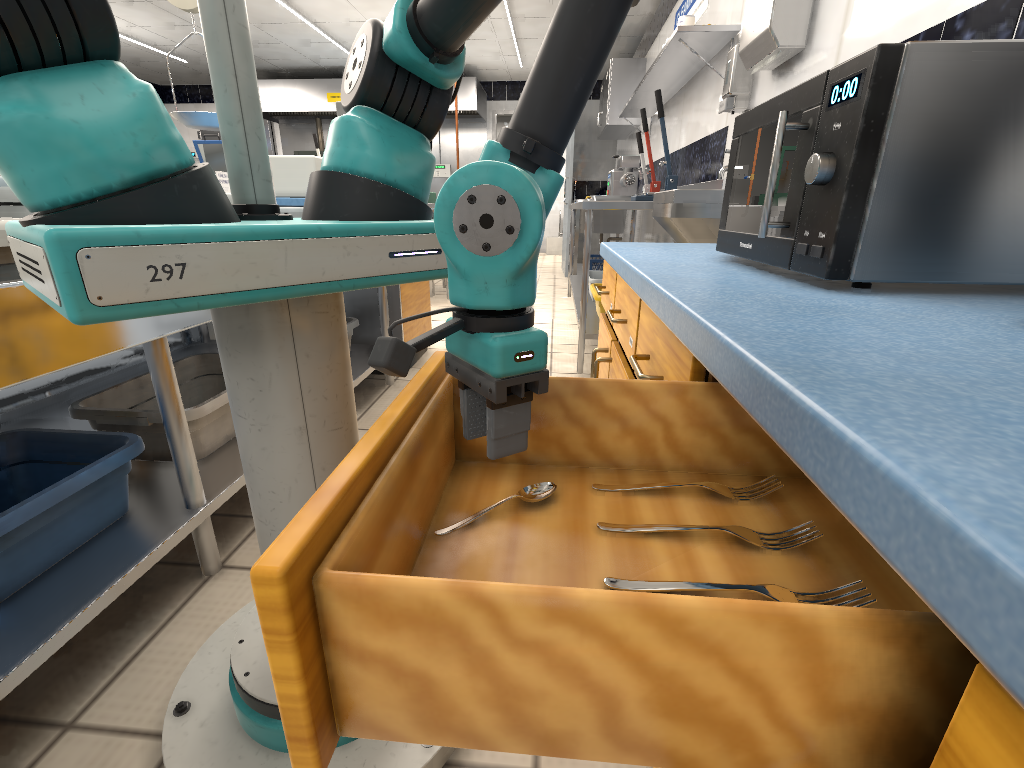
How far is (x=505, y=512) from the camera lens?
0.485 metres

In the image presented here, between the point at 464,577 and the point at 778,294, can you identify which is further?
the point at 778,294

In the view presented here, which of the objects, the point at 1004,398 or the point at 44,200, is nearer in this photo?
the point at 1004,398

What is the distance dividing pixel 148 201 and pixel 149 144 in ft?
0.184

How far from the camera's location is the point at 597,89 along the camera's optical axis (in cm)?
642.2

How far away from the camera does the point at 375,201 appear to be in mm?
645

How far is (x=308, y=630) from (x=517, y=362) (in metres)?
0.225

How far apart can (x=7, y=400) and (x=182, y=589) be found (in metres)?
1.123

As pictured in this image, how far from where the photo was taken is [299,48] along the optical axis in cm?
524.9

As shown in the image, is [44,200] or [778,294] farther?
[778,294]

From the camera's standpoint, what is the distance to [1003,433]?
9.41 inches

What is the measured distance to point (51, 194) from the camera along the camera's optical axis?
0.434 meters

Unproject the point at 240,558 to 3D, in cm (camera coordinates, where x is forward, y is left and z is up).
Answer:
(123.0, 69.1, -44.4)

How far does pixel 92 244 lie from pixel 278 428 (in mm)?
308

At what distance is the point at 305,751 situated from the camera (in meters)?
0.262

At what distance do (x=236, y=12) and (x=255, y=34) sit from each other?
224.64 inches

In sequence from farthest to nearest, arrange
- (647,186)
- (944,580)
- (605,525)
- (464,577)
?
(647,186), (605,525), (464,577), (944,580)

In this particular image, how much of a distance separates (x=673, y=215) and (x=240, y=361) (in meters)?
1.643

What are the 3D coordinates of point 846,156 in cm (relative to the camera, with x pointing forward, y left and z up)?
(62.0, -42.9, 29.2)

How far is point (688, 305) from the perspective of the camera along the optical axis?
55.6 centimetres

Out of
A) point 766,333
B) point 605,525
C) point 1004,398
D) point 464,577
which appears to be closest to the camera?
point 1004,398

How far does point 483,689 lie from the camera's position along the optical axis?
0.262 metres

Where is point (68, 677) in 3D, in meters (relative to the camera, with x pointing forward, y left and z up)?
(0.916, 0.841, -0.556)
